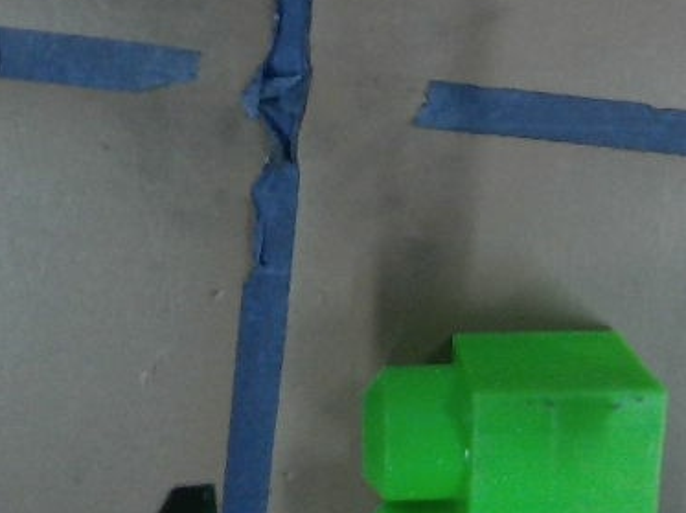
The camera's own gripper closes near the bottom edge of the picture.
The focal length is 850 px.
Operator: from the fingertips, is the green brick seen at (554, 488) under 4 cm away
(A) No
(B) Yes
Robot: (B)
